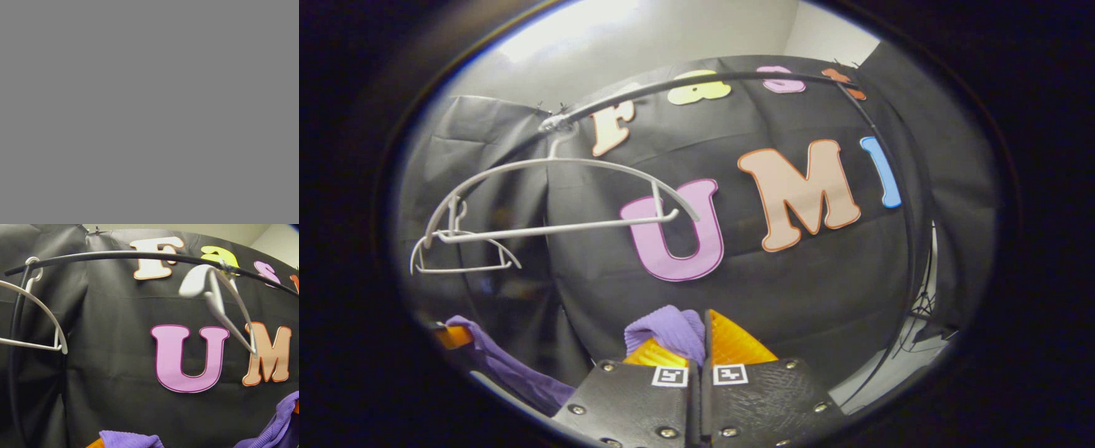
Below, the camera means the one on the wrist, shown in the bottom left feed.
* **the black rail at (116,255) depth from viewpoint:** 9.2 in
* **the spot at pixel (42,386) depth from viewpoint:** 16.8 in
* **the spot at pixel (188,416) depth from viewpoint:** 22.3 in
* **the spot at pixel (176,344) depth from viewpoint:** 24.9 in
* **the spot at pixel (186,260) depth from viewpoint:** 10.2 in
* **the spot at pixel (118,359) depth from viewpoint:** 24.0 in
